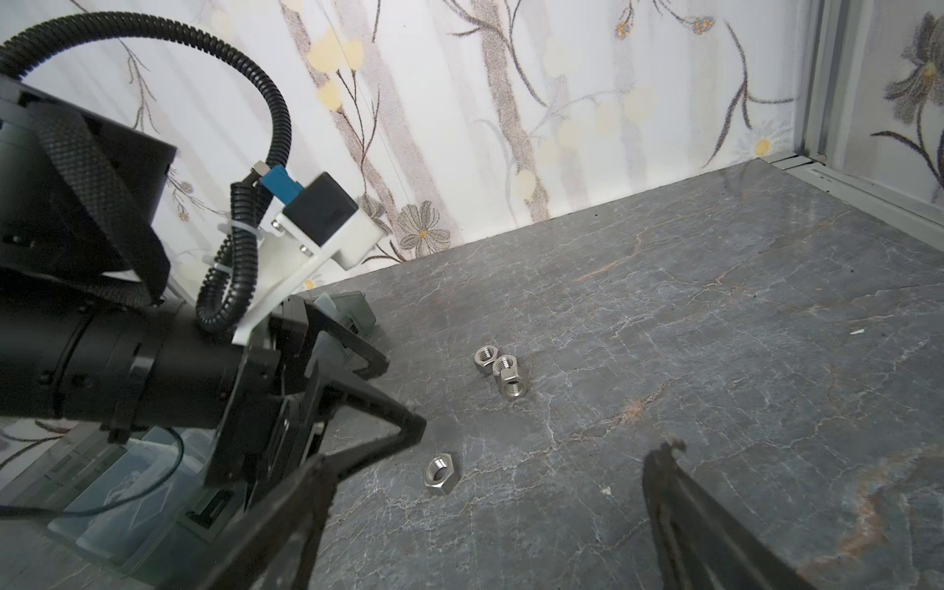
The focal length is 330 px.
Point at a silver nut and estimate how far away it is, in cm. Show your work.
Pixel: (440, 476)
Opposite edges: (433, 459), (448, 493)
Span in the image = √((448 − 433)² + (493 − 459)²) = 37 px
Real span ≈ 2.7 cm
Depth = focal length × real span / span in the image = 330 × 2.7 / 37 = 24.1 cm
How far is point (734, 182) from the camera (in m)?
0.440
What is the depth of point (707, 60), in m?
0.424
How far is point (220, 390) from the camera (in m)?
0.160
